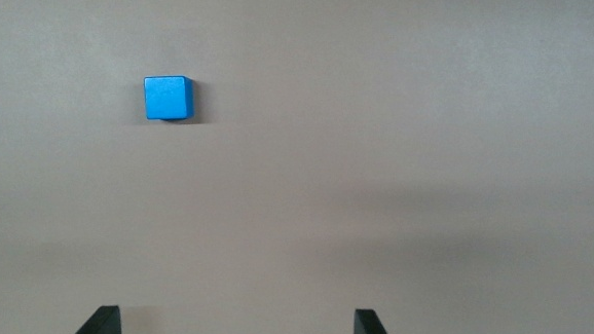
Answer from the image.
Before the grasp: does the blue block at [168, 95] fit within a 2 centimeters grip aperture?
no
